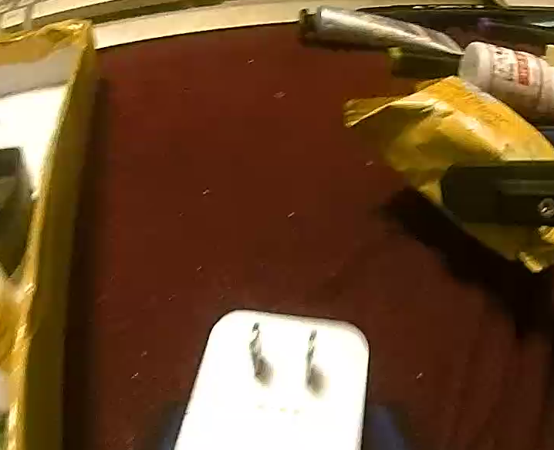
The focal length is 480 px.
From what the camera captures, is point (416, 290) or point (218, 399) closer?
point (218, 399)

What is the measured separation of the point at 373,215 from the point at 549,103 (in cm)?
12.6

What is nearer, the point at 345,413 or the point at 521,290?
the point at 345,413

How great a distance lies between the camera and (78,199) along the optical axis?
7.26 inches

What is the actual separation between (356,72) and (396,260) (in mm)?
133

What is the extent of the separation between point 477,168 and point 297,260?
68mm

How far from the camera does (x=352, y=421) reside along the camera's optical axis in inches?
3.84

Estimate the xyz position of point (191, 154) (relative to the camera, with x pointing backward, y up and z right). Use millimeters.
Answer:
(-202, 31, -37)

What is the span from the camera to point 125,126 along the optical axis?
0.718ft

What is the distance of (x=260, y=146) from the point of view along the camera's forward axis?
206mm

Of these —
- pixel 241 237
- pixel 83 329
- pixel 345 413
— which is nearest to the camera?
pixel 345 413

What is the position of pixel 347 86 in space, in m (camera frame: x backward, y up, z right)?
(-0.242, 0.073, 0.037)

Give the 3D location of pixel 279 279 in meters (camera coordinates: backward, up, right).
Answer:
(-0.158, -0.018, 0.001)

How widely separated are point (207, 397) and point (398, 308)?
75 millimetres

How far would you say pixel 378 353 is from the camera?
13.9 centimetres

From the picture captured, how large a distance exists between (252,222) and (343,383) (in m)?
0.084

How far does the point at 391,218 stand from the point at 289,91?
0.316 ft

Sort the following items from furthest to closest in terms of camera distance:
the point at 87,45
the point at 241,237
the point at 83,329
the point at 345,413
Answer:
the point at 87,45 → the point at 241,237 → the point at 83,329 → the point at 345,413

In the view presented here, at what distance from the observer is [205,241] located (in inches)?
6.65

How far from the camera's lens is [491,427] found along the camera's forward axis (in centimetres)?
12.1

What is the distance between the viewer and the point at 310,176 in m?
0.193

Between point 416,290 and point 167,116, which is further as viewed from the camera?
point 167,116

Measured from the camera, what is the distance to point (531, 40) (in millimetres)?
304
